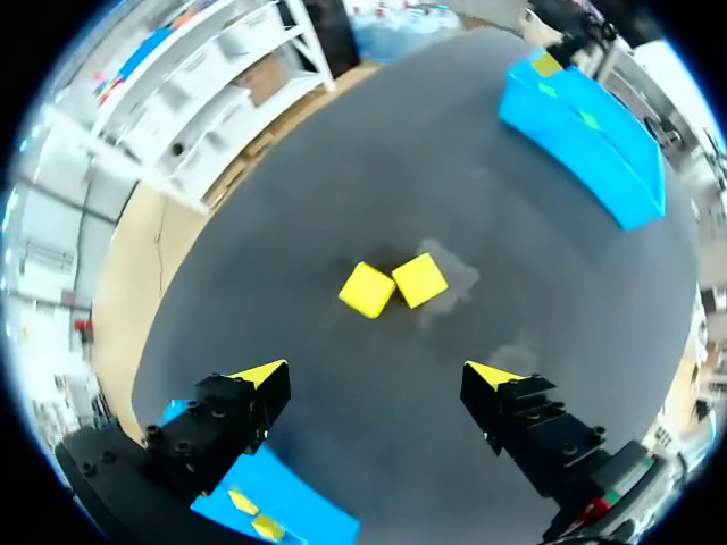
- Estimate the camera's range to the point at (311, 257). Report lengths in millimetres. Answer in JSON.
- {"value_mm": 216}
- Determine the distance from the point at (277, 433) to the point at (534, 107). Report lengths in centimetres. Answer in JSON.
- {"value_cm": 42.6}
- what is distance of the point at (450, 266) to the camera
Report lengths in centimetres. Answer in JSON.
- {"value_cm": 19.6}
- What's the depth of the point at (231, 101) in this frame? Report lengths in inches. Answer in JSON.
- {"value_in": 31.6}
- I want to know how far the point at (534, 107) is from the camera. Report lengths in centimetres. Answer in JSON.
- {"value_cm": 15.8}
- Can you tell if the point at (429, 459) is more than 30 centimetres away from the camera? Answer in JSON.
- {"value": false}
